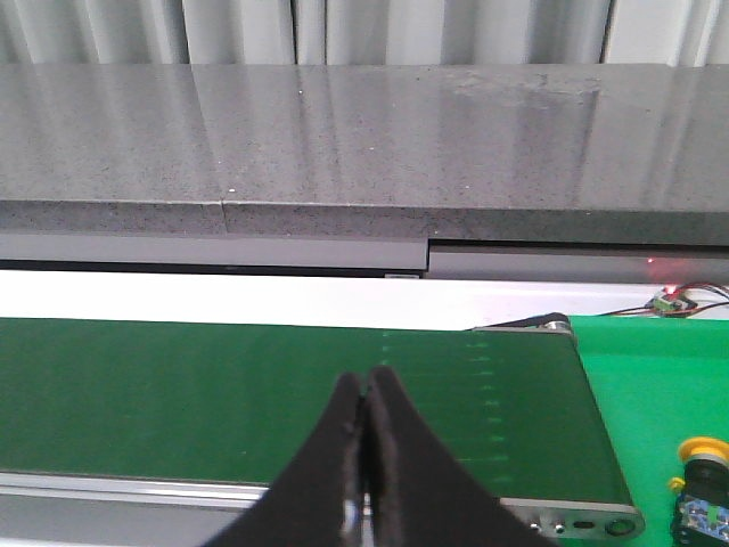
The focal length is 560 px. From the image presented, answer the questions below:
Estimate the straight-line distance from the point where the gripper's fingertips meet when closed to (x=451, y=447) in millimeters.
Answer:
256

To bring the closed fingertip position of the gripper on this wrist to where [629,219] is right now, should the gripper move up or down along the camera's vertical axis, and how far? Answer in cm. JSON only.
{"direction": "up", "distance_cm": 7.4}

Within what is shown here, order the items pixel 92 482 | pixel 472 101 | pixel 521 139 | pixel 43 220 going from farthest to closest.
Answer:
pixel 472 101 > pixel 521 139 > pixel 43 220 > pixel 92 482

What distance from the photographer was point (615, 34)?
1052 millimetres

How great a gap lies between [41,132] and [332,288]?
0.502 meters

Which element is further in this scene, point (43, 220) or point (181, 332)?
point (43, 220)

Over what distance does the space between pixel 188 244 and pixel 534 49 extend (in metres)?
0.803

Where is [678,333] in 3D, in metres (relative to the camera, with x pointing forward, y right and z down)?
(0.500, 0.275, 0.064)

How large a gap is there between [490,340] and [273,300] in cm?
26.3

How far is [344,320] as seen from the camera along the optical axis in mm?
573

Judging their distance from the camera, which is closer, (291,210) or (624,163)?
(291,210)

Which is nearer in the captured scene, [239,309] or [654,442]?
[654,442]

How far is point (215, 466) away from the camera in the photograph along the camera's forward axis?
34.8 cm

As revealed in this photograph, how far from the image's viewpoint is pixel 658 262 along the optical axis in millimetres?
603

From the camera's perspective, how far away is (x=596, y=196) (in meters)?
0.591

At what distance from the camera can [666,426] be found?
1.460 ft

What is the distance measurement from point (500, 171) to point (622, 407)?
298mm

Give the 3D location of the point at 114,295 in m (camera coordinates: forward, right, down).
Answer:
(0.623, -0.282, 0.038)

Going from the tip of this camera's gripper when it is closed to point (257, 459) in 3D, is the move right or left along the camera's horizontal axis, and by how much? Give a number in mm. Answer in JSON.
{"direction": "left", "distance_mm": 70}

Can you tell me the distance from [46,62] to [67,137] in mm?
566

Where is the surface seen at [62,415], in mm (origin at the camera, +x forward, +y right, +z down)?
(387, -211, 106)

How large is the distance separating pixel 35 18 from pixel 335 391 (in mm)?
1373

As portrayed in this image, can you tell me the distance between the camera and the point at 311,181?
0.638m

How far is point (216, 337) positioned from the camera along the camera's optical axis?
0.449 m

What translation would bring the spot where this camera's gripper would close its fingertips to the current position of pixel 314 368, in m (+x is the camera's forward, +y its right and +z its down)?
(0.299, -0.041, 0.048)

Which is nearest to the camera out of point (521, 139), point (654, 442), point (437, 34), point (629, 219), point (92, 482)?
point (92, 482)

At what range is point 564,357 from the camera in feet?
1.375
